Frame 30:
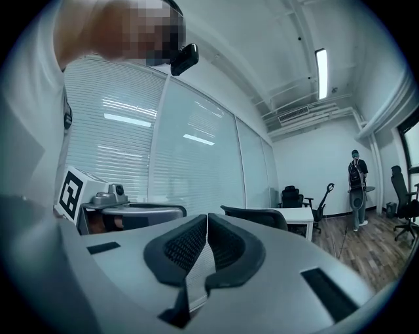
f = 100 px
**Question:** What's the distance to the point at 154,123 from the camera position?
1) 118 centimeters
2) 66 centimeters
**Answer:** 2) 66 centimeters

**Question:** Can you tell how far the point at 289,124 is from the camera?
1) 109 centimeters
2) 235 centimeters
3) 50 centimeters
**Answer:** 2) 235 centimeters

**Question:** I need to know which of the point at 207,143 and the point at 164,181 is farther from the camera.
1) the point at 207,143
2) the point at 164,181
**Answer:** 1) the point at 207,143

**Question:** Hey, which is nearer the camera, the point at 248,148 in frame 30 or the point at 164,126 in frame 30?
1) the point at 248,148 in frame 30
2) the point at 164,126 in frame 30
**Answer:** 2) the point at 164,126 in frame 30

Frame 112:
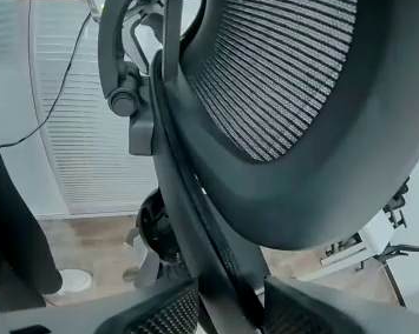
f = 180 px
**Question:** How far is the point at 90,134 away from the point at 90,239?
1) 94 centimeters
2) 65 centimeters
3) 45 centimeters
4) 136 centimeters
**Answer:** 2) 65 centimeters

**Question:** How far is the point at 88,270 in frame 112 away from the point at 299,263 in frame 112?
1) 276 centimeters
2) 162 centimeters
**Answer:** 2) 162 centimeters

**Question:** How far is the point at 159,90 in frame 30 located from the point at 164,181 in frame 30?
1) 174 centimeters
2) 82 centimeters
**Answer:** 2) 82 centimeters

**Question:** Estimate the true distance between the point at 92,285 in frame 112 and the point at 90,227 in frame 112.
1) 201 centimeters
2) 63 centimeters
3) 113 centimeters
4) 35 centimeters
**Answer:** 4) 35 centimeters

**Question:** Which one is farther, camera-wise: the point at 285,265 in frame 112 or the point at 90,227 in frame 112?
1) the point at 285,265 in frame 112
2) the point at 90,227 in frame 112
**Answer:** 1) the point at 285,265 in frame 112

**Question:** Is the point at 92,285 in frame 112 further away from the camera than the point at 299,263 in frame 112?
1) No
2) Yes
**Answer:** 1) No

